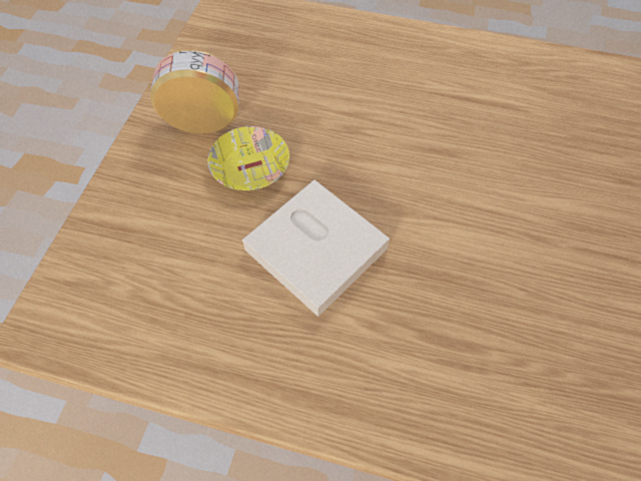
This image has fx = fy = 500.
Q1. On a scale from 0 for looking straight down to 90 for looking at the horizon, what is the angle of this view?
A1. About 30 deg

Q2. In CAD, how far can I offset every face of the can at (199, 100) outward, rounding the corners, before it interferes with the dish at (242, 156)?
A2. About 0.8 centimeters

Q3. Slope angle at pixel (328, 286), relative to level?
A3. About 0 deg

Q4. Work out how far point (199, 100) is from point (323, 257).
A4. About 19.9 centimeters

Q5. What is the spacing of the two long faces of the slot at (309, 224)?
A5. About 2.1 centimeters

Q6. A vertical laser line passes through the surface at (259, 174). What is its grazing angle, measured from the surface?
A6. About 90 deg

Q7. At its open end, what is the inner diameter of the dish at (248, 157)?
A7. About 7.9 centimeters

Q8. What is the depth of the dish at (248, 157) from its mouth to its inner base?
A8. About 1.3 centimeters

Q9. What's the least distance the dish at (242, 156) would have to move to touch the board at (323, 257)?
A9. About 2.8 centimeters

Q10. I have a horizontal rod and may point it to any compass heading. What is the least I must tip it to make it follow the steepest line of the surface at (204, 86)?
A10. About 90 deg

